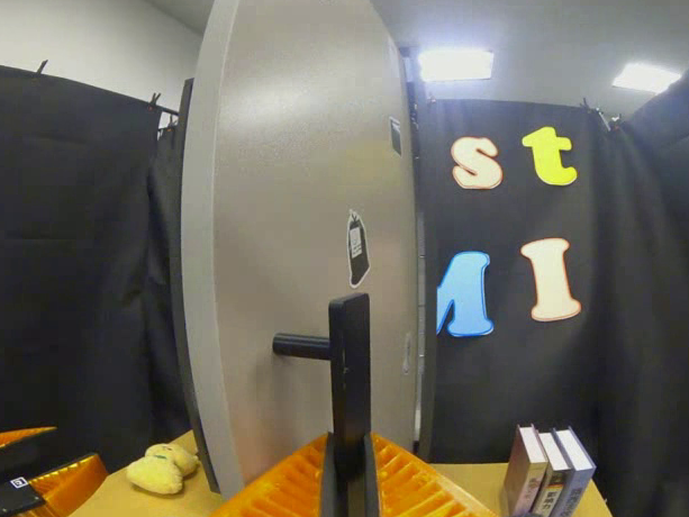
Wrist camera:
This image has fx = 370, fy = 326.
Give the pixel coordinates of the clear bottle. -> No clear bottle in this image.
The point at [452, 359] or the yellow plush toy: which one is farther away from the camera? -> The point at [452, 359].
